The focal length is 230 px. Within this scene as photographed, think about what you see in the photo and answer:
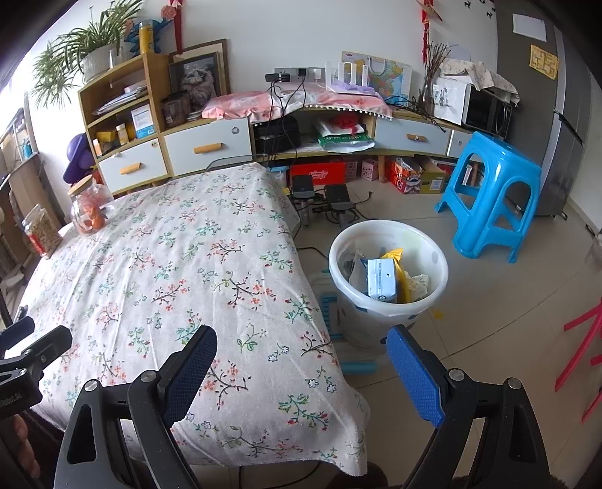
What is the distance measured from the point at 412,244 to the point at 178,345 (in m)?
0.399

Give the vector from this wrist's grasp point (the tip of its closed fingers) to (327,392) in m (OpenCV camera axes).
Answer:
(0.023, 0.084, 0.065)

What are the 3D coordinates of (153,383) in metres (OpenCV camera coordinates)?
(-0.053, 0.042, 0.062)

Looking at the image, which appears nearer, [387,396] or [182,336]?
[182,336]

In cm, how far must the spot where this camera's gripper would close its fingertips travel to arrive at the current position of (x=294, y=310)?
13.5

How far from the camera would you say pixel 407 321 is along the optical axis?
0.315 m

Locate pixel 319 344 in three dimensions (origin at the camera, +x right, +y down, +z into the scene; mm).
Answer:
(18, 83, 232)

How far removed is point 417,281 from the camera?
346 mm

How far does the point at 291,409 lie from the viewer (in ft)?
0.602

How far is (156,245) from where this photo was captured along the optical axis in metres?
0.359

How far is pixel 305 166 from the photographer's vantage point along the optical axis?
104.9cm

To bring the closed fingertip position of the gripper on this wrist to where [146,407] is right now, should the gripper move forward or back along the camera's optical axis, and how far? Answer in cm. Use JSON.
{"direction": "back", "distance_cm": 7.9}

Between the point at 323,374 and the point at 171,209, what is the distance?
444 millimetres

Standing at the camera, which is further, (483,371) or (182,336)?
(483,371)

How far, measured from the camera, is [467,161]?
0.747 m

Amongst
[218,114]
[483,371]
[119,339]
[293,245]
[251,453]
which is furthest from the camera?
[218,114]

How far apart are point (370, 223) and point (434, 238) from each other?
0.620 meters

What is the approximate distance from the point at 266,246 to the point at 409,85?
133.6 centimetres

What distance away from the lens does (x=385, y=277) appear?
0.278m

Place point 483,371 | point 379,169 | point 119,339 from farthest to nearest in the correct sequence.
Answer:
point 379,169
point 483,371
point 119,339

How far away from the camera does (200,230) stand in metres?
0.381

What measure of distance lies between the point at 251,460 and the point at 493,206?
3.208ft

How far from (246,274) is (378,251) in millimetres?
265

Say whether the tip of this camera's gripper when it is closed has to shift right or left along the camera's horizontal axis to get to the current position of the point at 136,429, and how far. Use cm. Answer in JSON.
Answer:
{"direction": "left", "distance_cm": 4.9}

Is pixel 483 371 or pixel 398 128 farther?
pixel 398 128

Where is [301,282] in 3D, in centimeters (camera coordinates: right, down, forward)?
(0.0, 2.3, 29.4)

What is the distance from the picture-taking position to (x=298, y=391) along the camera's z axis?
0.196 meters
